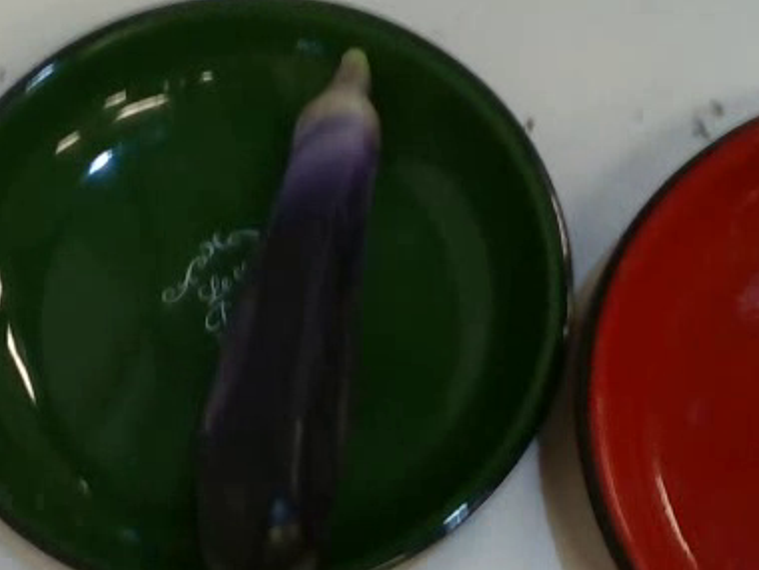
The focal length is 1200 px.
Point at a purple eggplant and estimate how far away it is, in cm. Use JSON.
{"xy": [274, 419], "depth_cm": 36.0}
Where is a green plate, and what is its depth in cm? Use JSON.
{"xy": [96, 219], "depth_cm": 44.5}
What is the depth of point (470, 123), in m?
0.426
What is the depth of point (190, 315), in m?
0.434
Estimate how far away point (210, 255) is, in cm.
44.1
